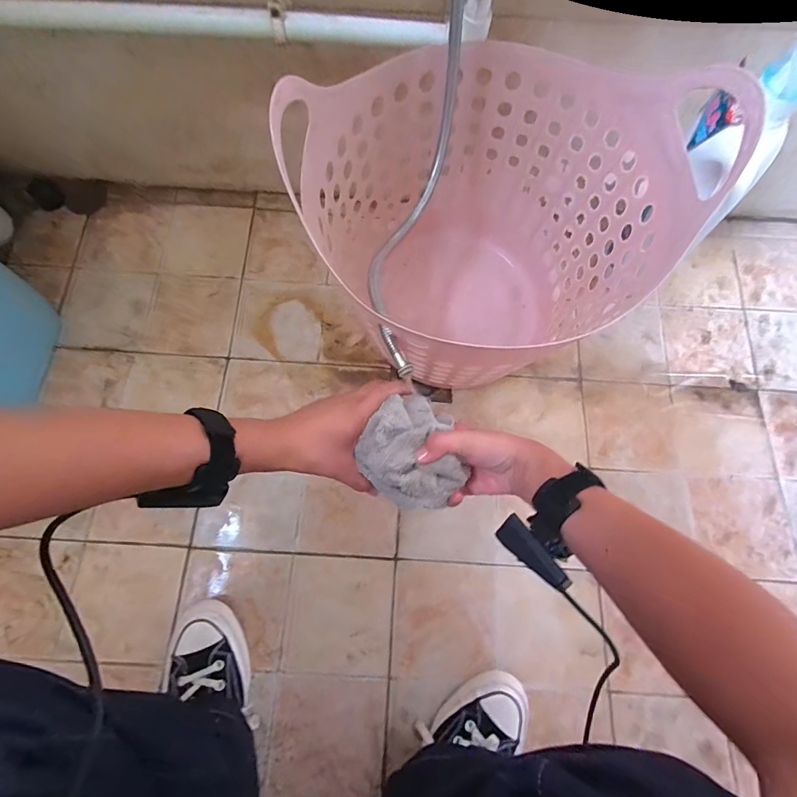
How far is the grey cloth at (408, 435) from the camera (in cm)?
38.6
